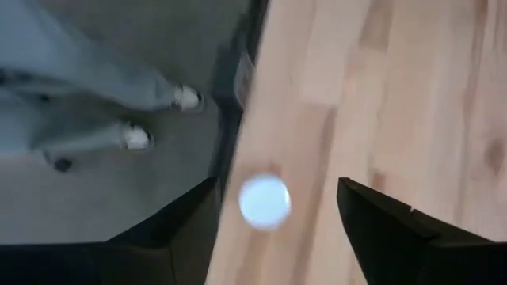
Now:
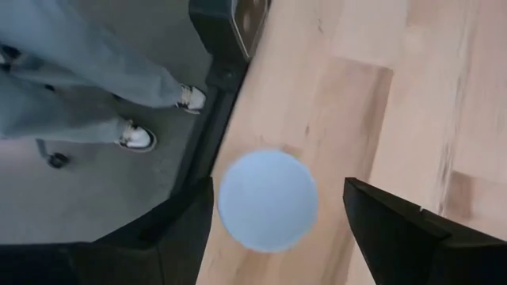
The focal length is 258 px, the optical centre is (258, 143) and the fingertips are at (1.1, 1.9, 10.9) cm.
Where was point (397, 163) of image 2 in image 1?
[340, 170]
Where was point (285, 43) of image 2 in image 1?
[269, 92]
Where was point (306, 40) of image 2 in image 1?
[282, 89]
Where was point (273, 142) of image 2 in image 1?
[264, 160]
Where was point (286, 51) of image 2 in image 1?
[270, 97]
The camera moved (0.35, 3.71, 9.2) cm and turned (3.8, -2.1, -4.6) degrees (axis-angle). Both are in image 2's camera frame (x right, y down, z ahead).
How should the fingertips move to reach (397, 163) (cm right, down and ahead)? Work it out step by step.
Same point in image 1: (340, 170)
Lens distortion: small
With the camera's turn undone = (340, 170) rotated by (-3.8, 2.1, 4.6) degrees = (348, 195)
Disparity in x = 348 - 397 = -49 px
Pixels from centre = 348 - 258 = 90 px
Depth = (focal length * move right - pixels from centre * move ahead) / disparity = (258 * 0.35 - 90 * 9.2) / (-49) = (90.3 - 828) / (-49) = -737.7 / (-49) = 15.1 cm
Right of the camera = (x - centre x) * depth / focal length = (397 - 258) * 15.1 / 258 = 8.1 cm
Down from the camera = (y - centre y) * depth / focal length = (163 - 143) * 15.1 / 258 = 1.2 cm
Offset = (right, down, depth) - fingertips = (8.1, 1.2, 15.1) - (1.1, 1.9, 10.9) = (7.0, -0.7, 4.2) cm
Between the fingers? no
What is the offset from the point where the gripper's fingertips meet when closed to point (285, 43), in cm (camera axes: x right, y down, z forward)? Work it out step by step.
Same point in image 1: (269, 92)
Lens distortion: small
With the camera's turn undone = (269, 92) rotated by (-3.8, 2.1, 4.6) degrees = (282, 111)
Disparity in y = 111 - 43 = 68 px
Pixels from centre = 111 - 143 = -32 px
Depth = (focal length * move down - pixels from centre * move ahead) / disparity = (258 * 3.71 - (-32) * 9.2) / 68 = (957.18 - (-294.4)) / 68 = 1251.58 / 68 = 18.4 cm
Right of the camera = (x - centre x) * depth / focal length = (285 - 258) * 18.4 / 258 = 1.9 cm
Down from the camera = (y - centre y) * depth / focal length = (43 - 143) * 18.4 / 258 = -7.1 cm
Offset = (right, down, depth) - fingertips = (1.9, -7.1, 18.4) - (1.1, 1.9, 10.9) = (0.8, -9.0, 7.5) cm
Between the fingers? no
